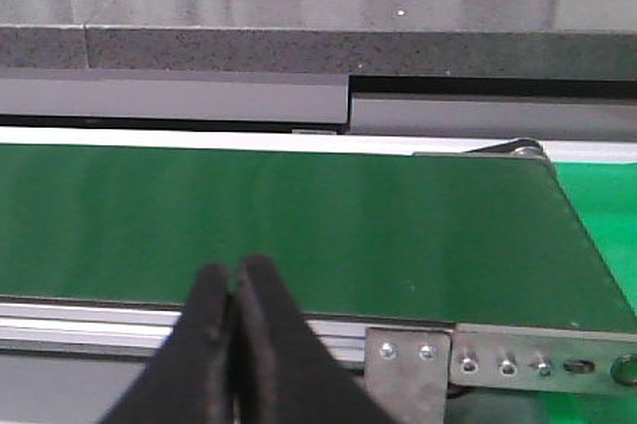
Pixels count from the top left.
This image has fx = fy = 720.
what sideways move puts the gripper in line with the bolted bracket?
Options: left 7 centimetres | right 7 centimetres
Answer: right 7 centimetres
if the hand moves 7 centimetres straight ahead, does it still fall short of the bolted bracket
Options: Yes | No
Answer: Yes
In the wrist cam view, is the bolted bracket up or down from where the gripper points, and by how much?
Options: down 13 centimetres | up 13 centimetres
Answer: down 13 centimetres
